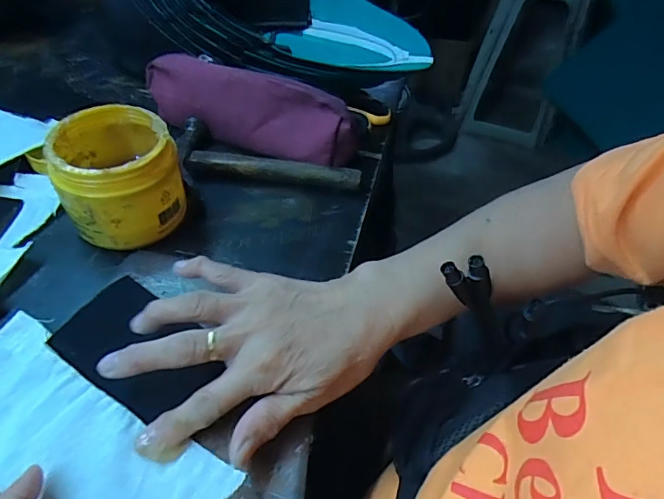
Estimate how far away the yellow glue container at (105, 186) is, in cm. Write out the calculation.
Opposite edges: (46, 174), (182, 175)
Real span ≈ 11.2 cm
Span in the image = √((182 - 46)² + (175 - 174)²) = 136 px
Focal length ≈ 480 px
Distance from the camera = focal length · real span / span in the image = 480 · 11.2 / 136 = 39.5 cm
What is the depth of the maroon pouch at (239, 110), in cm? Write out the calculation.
Opposite edges: (148, 87), (358, 134)
Real span ≈ 21.8 cm
Span in the image = √((358 - 148)² + (134 - 87)²) = 215 px
Distance from the camera = focal length · real span / span in the image = 480 · 21.8 / 215 = 48.7 cm
